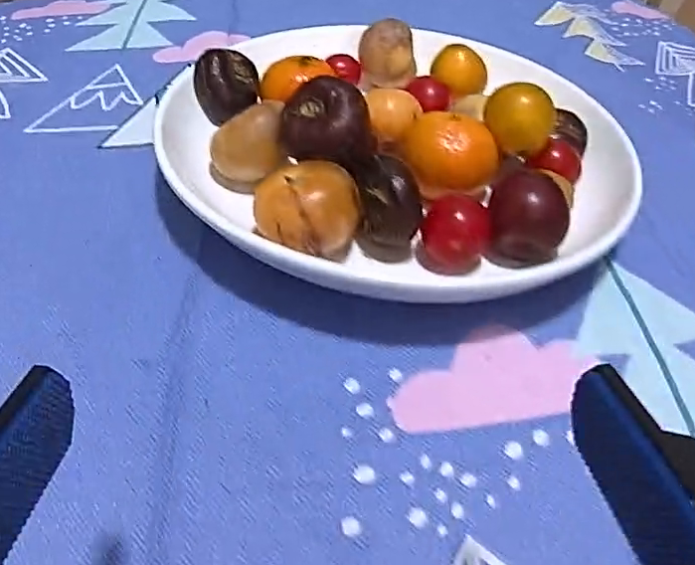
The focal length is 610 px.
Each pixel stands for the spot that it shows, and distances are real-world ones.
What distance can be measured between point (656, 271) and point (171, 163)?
246 millimetres

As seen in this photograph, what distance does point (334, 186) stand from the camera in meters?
0.24

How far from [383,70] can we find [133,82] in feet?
0.58

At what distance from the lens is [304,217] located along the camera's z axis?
23.6 centimetres

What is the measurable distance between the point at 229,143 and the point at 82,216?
3.42 inches

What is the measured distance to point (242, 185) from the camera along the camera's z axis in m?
0.30

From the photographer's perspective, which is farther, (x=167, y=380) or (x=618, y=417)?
(x=167, y=380)

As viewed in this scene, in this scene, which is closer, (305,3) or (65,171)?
(65,171)

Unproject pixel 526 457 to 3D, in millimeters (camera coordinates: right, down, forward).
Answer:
(65, 65, 212)

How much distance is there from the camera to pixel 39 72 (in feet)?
1.32

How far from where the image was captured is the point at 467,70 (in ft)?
1.17

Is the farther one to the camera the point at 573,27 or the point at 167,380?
the point at 573,27

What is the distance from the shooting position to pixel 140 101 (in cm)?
37.5

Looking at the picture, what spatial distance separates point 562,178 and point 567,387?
108 mm

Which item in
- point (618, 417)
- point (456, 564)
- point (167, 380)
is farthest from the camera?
point (167, 380)

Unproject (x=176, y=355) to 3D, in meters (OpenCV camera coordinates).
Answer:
(-0.067, 0.030, 0.234)

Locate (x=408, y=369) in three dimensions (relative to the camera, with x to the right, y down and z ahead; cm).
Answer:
(2.4, 3.4, 23.9)

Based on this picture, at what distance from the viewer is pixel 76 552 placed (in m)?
0.17

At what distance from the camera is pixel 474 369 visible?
240 millimetres

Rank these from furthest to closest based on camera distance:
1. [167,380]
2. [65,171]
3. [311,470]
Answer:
[65,171] → [167,380] → [311,470]

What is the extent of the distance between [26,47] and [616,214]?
45.6 centimetres

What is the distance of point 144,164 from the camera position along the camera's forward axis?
32.5 cm

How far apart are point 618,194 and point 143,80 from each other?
31.9 cm
